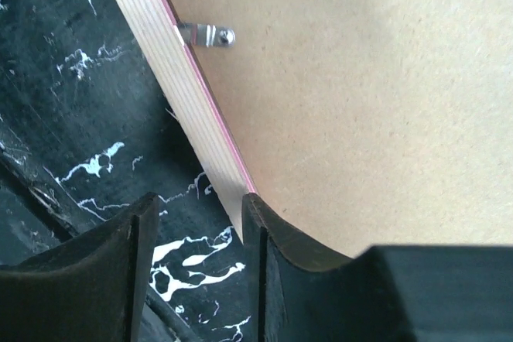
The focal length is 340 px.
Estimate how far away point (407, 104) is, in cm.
14.8
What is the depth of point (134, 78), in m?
0.15
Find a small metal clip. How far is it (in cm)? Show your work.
Location: (206, 35)
Endpoints: (180, 33), (234, 37)
Size in the image = sqrt((234 - 180)**2 + (37 - 33)**2) = 54 px
Actual size ~ 2.2 cm
Distance = focal length * actual size / size in the image = 340 * 2.2 / 54 = 13.9 cm
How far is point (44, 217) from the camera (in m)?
0.19
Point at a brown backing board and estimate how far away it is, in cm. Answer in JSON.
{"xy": [375, 80], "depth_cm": 14.4}
